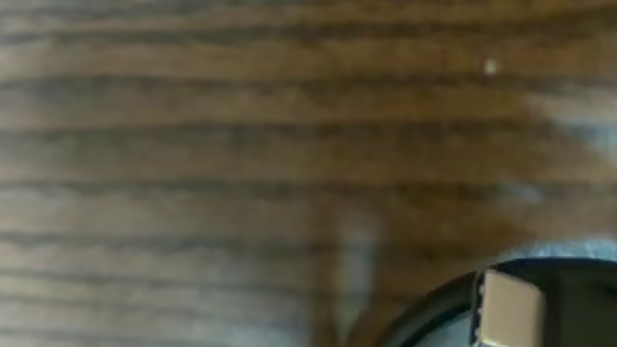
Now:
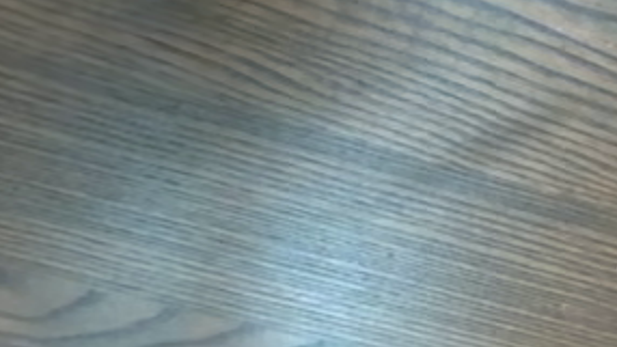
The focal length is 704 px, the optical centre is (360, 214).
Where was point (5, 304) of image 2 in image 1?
out of view
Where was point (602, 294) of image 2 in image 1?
out of view
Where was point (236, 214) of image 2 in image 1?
out of view
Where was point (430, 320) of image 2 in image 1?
out of view
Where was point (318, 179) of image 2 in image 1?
out of view
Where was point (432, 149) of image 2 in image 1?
out of view
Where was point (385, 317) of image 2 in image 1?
out of view
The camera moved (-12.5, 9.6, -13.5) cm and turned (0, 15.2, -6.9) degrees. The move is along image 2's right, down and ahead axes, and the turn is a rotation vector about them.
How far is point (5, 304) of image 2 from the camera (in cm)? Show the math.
Match in image 1: out of view, so can't triangulate
Depth ≈ 28.0 cm
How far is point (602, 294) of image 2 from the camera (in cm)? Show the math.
Match in image 1: out of view, so can't triangulate
Depth ≈ 28.7 cm
